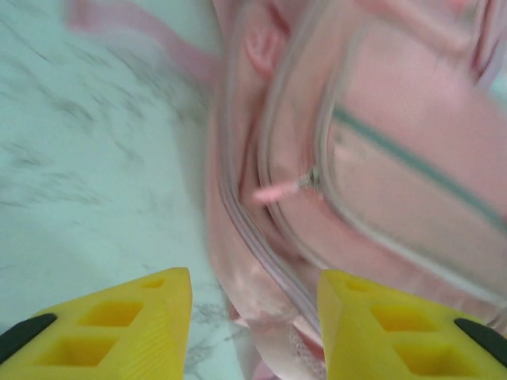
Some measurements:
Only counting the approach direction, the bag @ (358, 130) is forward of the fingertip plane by 12.1 centimetres.
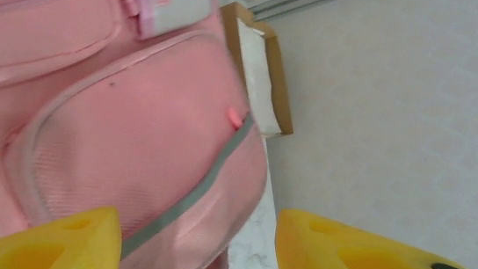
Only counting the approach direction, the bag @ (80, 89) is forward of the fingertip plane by 9.8 centimetres.
